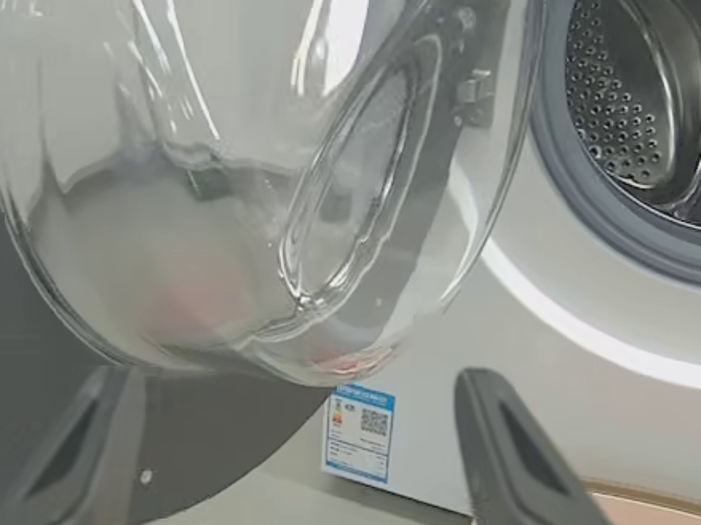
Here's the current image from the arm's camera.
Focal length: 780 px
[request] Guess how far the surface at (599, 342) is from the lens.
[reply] Depth: 63.5 centimeters.
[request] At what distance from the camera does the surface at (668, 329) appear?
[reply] 62.0 centimeters from the camera.
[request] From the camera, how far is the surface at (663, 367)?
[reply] About 62.4 centimeters from the camera.
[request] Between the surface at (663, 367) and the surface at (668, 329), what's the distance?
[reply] They're about 3.1 centimeters apart.
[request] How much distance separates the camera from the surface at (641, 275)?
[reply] Roughly 61.2 centimeters.
